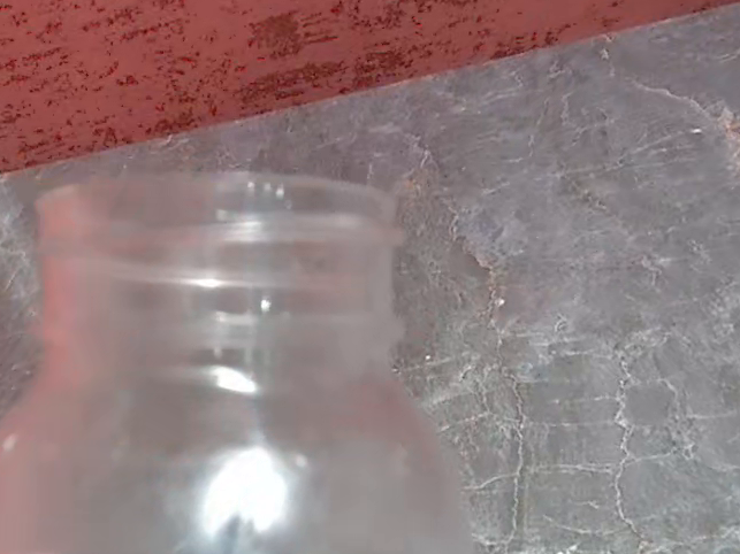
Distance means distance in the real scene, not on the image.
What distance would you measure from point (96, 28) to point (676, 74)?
17.29 inches

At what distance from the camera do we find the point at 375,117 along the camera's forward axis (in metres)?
0.538

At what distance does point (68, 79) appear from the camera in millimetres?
683

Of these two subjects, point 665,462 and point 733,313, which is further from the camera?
point 733,313

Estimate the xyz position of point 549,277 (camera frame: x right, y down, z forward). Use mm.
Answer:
(71, 3, 354)

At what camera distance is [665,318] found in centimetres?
31.6

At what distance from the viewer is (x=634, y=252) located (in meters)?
0.355

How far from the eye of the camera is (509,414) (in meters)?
0.292

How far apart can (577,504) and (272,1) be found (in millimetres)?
478

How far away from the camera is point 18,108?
0.704 m

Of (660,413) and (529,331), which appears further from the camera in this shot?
(529,331)

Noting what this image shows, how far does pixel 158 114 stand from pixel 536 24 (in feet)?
1.020

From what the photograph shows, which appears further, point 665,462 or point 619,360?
point 619,360

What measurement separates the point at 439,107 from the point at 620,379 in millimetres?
268

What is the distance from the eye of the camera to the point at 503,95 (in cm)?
51.1

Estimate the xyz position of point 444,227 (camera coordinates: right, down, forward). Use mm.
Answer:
(32, -21, 407)

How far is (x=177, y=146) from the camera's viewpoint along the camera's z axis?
59.7 centimetres
